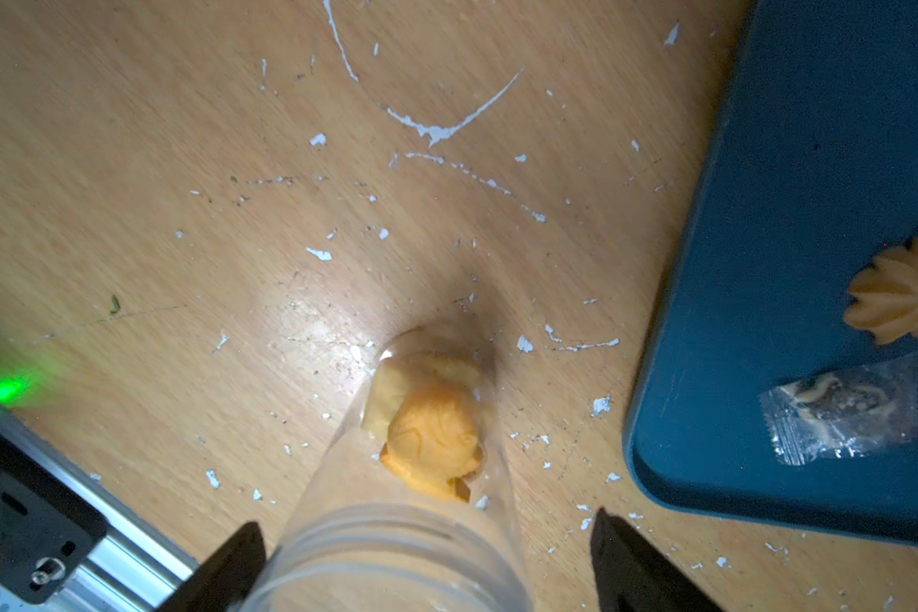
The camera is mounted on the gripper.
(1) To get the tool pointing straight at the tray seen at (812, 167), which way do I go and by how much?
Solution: right by 0.159 m, then up by 0.073 m
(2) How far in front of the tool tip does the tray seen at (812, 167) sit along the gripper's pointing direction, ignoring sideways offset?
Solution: ~0.105 m
